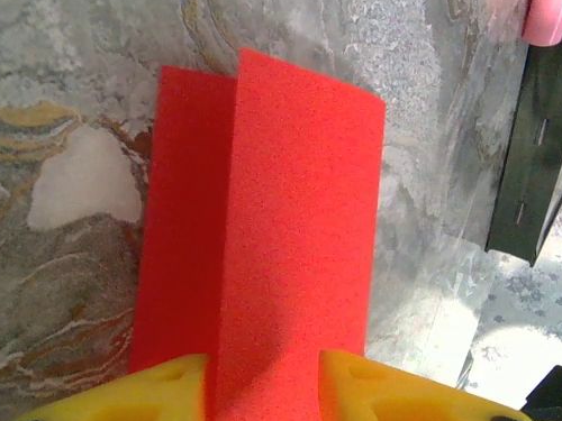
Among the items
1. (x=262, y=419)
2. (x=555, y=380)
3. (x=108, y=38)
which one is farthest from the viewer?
(x=555, y=380)

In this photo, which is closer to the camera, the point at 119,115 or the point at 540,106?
the point at 119,115

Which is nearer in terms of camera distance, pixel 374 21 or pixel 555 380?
pixel 374 21

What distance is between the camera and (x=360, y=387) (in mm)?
73

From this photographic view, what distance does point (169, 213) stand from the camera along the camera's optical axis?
82mm

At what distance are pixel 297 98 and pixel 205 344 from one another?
0.172 feet

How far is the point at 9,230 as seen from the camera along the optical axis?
6.5cm

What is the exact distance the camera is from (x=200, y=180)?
0.080 m

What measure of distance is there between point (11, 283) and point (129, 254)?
2.2 cm

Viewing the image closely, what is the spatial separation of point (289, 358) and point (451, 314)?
13.53 inches

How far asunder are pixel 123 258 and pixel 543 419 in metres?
0.174

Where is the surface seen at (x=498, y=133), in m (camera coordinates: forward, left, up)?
(0.327, -0.158, 0.056)

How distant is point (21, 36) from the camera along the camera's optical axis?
5.8 centimetres

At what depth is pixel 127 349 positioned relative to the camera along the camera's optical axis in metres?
0.093

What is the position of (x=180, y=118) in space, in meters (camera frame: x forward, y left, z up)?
(0.079, 0.018, 0.017)

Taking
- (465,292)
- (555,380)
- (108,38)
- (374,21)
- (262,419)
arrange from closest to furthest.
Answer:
(108,38) → (262,419) → (374,21) → (555,380) → (465,292)

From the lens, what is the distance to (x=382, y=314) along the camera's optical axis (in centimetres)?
23.6

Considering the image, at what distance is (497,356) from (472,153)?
50.0cm

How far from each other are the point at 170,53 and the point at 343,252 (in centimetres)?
6.4

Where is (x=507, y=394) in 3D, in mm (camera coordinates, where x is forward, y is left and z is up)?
(662, -333, -271)

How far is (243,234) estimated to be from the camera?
0.272 ft

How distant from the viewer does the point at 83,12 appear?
0.064 metres
